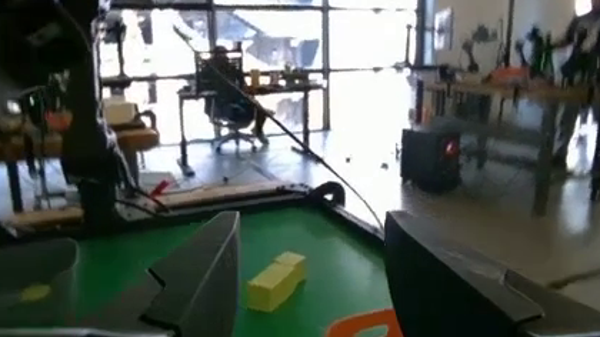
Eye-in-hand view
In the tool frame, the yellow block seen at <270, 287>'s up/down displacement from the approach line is 250mm down.
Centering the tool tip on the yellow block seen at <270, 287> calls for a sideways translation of 21mm to the left.
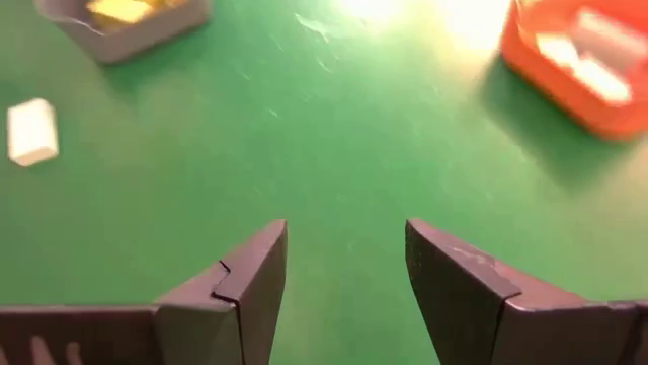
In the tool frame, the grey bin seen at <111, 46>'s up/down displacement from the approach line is 66mm up.
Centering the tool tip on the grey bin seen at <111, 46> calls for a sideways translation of 216mm to the left.
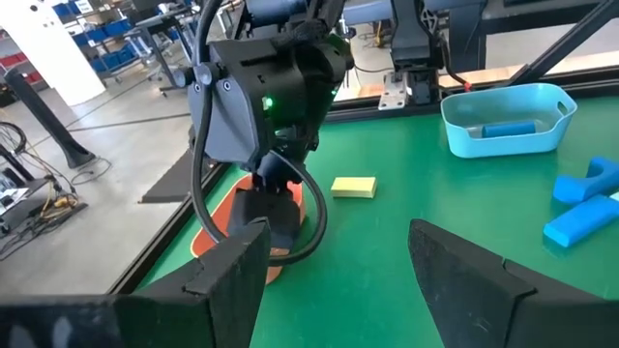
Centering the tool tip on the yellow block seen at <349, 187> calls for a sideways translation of 42mm to the right.
